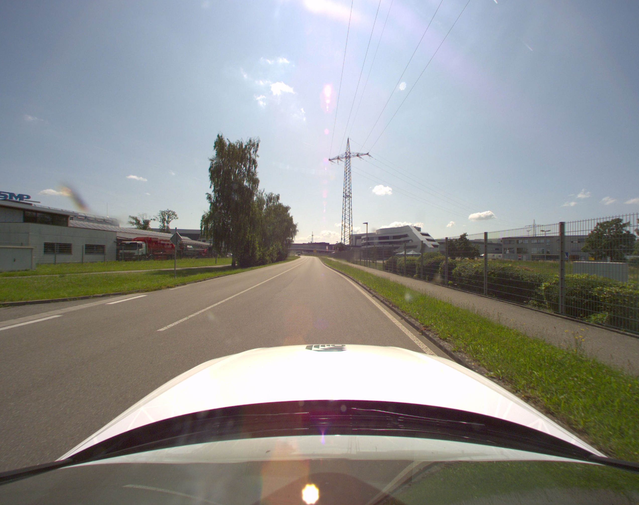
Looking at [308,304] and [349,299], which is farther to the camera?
[349,299]

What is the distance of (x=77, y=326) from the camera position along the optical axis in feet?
18.2

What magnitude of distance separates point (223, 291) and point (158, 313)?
389cm

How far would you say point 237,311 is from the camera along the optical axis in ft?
21.9

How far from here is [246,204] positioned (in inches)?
1046

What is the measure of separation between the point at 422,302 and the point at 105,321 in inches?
308

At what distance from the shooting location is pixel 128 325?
556 cm

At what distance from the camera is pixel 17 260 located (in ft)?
54.8

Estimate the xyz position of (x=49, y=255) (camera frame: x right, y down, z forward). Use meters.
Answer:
(-29.35, 0.31, 26.84)

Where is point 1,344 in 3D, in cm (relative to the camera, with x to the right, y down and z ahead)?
(-583, 165, 454)

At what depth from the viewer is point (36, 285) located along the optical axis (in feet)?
32.7

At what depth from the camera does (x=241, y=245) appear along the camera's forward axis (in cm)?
2865

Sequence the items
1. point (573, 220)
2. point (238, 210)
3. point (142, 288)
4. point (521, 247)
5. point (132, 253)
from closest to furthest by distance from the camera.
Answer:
point (573, 220) → point (521, 247) → point (142, 288) → point (238, 210) → point (132, 253)

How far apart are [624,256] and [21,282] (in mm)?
19102

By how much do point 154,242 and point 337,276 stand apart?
35.1 metres

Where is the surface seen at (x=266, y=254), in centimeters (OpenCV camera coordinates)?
(-784, 24, 3602)

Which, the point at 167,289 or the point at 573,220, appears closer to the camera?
the point at 573,220

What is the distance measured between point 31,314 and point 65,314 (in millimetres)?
879

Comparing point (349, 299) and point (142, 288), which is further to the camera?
point (142, 288)

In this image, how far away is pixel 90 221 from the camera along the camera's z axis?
7574cm

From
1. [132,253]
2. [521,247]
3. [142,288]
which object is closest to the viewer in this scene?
[521,247]

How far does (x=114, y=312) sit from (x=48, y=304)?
295 centimetres

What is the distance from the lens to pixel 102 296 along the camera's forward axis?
909 centimetres
